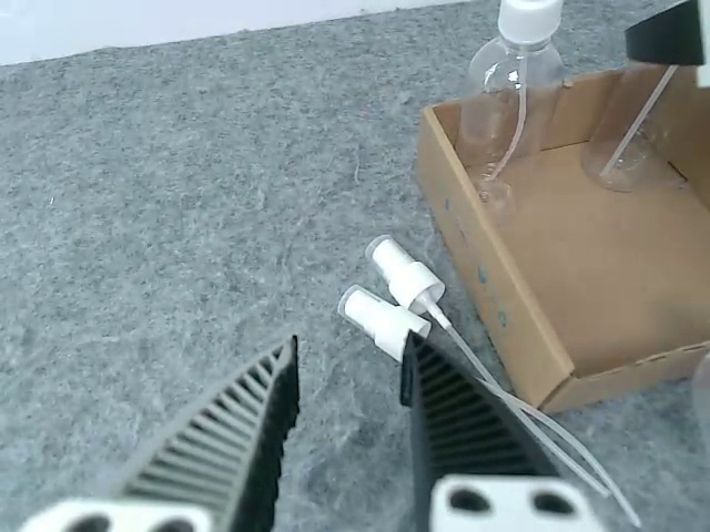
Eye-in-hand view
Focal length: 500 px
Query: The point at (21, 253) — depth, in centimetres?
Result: Close to 33.0 cm.
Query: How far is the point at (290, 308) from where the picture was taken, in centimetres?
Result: 29.5 cm or so.
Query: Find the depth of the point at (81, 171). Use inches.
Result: Maybe 14.5 in.
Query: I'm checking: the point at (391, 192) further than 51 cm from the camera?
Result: no
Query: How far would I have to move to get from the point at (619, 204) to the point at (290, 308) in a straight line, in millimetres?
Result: Roughly 220 mm in a straight line.
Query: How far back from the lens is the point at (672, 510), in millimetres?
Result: The camera is 224 mm from the point at (672, 510).
